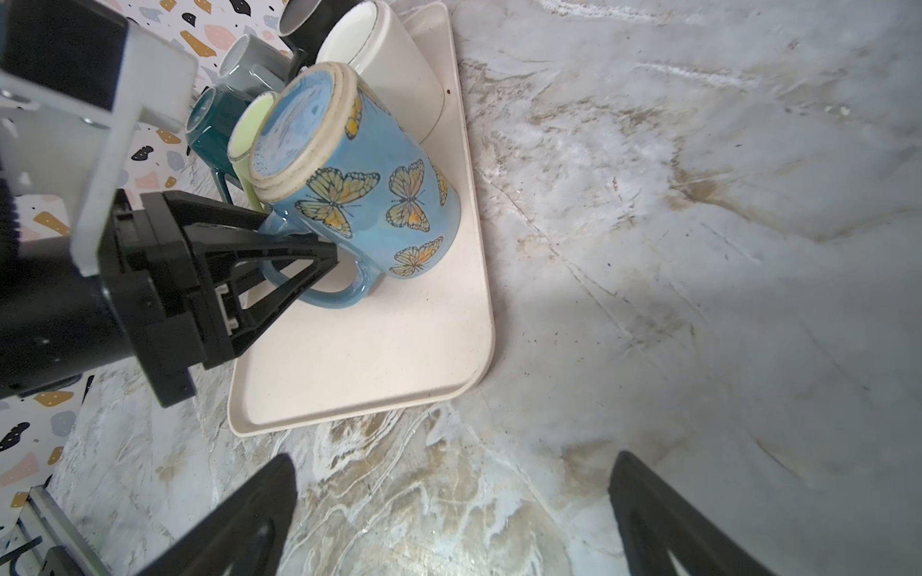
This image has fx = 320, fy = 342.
Input: How far are the gripper fingertips from the blue butterfly mug located at [347, 178]?
[A] 138 mm
[B] 613 mm
[C] 291 mm
[D] 65 mm
Output: A
Input: Suppose you drive the end effector forward by 400 mm. Would you still come up short of the dark green mug located at [222, 102]?
[A] Yes
[B] No
Output: B
Input: how far is the dark green mug located at [222, 102] off the gripper centerline, left or right?
[A] right 201 mm
[B] left 201 mm
Output: B
Input: In this camera frame, is the dark green mug located at [222, 102] above or below where the gripper is pointing, i.e. should it move up or down?
[A] up
[B] down
Output: A
